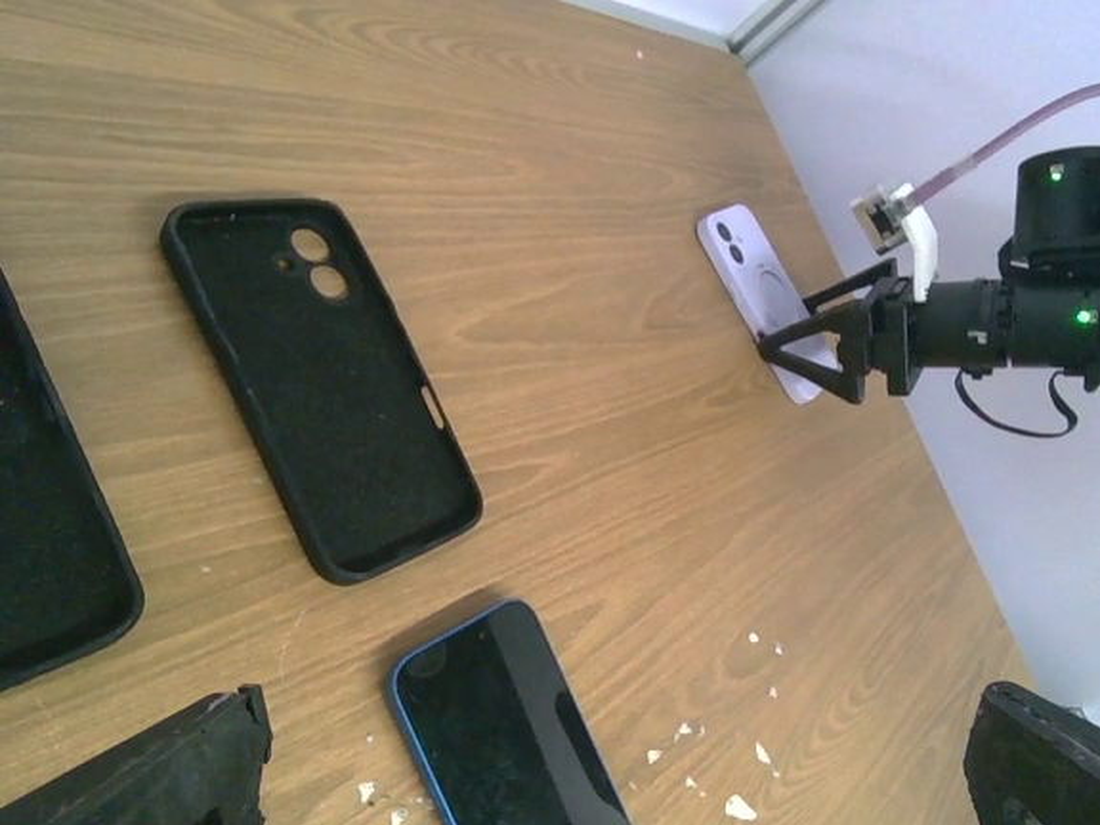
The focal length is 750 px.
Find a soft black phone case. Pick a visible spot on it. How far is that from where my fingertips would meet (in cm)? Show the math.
Where the fingertips would meet: at (614, 734), depth: about 9.5 cm
Soft black phone case: at (325, 373), depth: about 29.1 cm
Ahead = object depth - fingertip depth = 29.1 - 9.5 = 19.6 cm
Right of the fingertips: about -11.1 cm
Down from the fingertips: about -7.0 cm
Total distance = sqrt(ahead^2 + right^2 + down^2) = sqrt(19.6^2 + (-11.1)^2 + (-7.0)^2) = 23.6 cm
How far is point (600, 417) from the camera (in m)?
0.397
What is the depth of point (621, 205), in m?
0.478
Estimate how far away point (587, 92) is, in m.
0.495
